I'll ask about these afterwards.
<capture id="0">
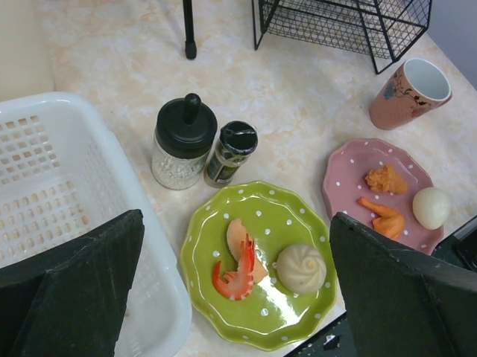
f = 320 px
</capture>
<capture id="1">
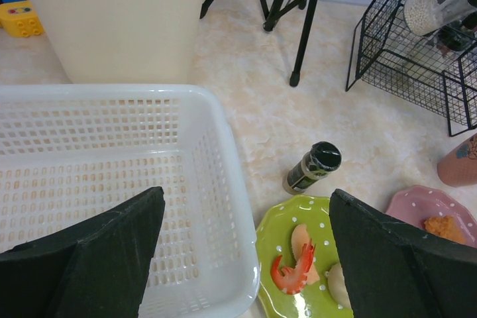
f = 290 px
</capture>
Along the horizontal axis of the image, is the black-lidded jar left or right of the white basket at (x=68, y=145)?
right
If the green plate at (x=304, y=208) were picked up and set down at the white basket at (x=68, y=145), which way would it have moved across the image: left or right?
left
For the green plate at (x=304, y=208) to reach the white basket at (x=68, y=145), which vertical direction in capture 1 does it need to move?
up
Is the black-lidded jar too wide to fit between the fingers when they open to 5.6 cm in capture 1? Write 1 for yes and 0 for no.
0
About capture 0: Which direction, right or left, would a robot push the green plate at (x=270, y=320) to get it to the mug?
right
